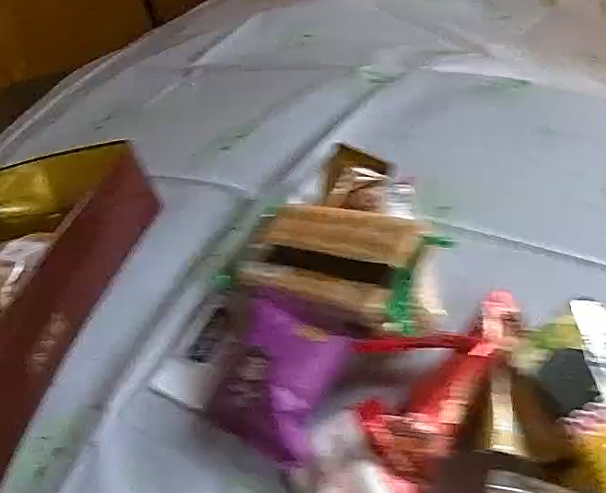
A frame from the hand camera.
camera to the point at [55, 193] distance pls
(Unit: inches) No need to be exact. Return JSON.
Answer: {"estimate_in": 17}
Camera distance of the point at [289, 93]? (Unit: inches) No need to be exact. Return JSON.
Answer: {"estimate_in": 18}
Please tell me the depth of the point at [442, 153] as seen from the camera. (Unit: inches) No need to be exact. Return JSON.
Answer: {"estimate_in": 14}
Could you estimate how far the point at [593, 69] is from the camera? (Unit: inches) No need to be exact. Return JSON.
Answer: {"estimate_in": 25}
Distance from the point at [547, 287] to the point at [289, 93]? (Unit: inches) No need to be exact. Return JSON.
Answer: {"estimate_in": 11}
